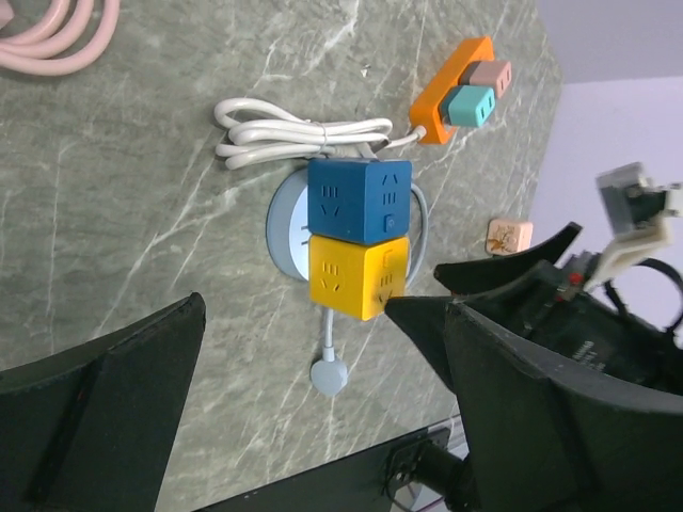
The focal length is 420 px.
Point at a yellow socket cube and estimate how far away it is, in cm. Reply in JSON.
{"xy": [358, 280], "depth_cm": 31.5}
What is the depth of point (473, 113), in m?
0.424
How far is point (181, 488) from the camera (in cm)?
33.5
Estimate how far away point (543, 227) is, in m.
0.859
